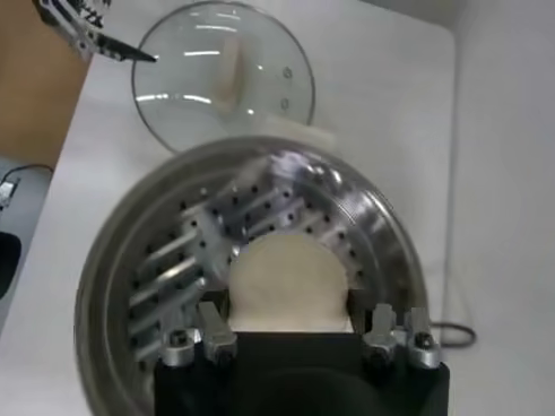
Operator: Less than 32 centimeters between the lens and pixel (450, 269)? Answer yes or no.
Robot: no
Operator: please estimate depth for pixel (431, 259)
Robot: about 57 centimeters
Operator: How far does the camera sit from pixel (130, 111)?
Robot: about 54 centimeters
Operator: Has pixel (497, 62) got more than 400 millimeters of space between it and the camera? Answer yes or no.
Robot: yes
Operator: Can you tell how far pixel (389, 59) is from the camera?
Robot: about 63 centimeters
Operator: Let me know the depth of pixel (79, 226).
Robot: about 49 centimeters
